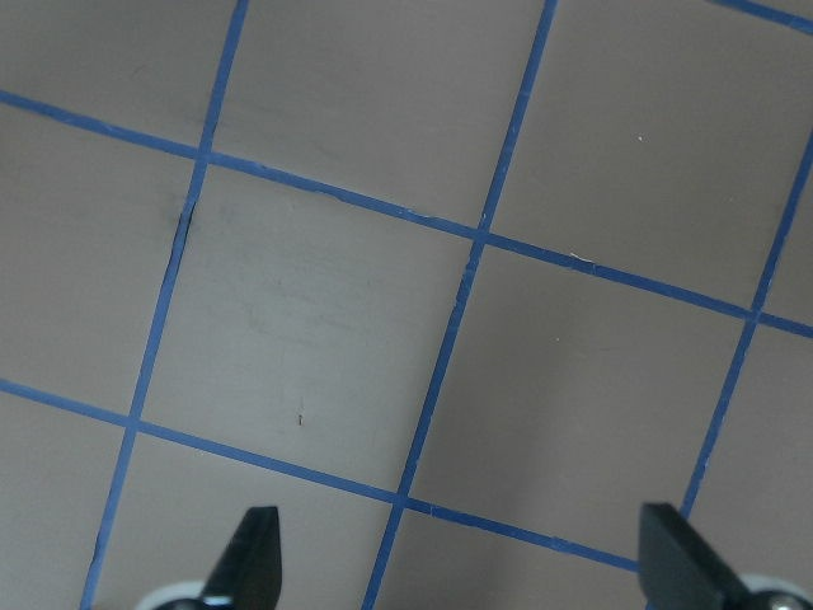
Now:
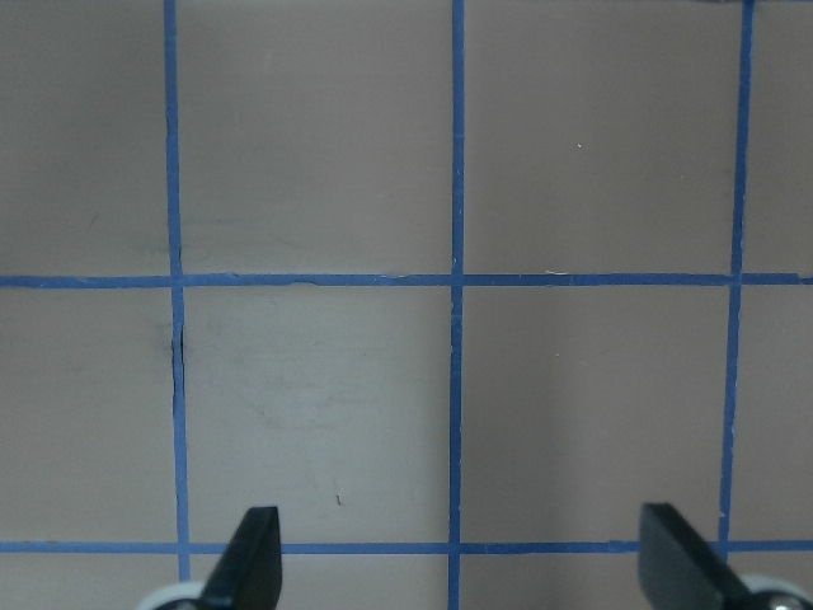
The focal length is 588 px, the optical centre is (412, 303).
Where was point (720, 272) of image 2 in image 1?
[741, 305]
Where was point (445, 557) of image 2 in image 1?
[388, 506]
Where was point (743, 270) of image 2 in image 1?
[764, 309]
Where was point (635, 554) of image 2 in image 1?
[577, 555]
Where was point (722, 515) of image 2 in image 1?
hidden
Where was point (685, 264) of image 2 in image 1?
[708, 287]
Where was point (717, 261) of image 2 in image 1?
[740, 292]
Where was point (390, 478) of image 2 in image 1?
[357, 413]
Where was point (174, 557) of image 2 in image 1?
[121, 430]
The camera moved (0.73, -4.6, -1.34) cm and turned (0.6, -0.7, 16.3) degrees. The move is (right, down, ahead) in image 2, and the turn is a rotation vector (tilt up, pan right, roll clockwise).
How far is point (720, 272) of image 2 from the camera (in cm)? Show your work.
Match in image 1: (741, 305)
Lens distortion: small
With the camera's turn undone = (741, 305) rotated by (-0.6, 0.7, -16.3) degrees = (738, 217)
Disparity in y = 217 - 272 = -55 px
Pixels from centre = 217 - 303 = -86 px
Depth = (focal length * move down - pixels from centre * move ahead) / disparity = (588 * (-4.6) - (-86) * (-1.34)) / (-55) = (-2704.8 - 115.24) / (-55) = -2820.04 / (-55) = 51.3 cm
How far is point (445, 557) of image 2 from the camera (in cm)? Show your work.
Match in image 1: (388, 506)
Lens distortion: small
With the camera's turn undone = (388, 506) rotated by (-0.6, 0.7, -16.3) degrees = (454, 510)
Disparity in y = 510 - 557 = -47 px
Pixels from centre = 510 - 303 = 207 px
Depth = (focal length * move down - pixels from centre * move ahead) / disparity = (588 * (-4.6) - 207 * (-1.34)) / (-47) = (-2704.8 - (-277.38)) / (-47) = -2427.42 / (-47) = 51.6 cm
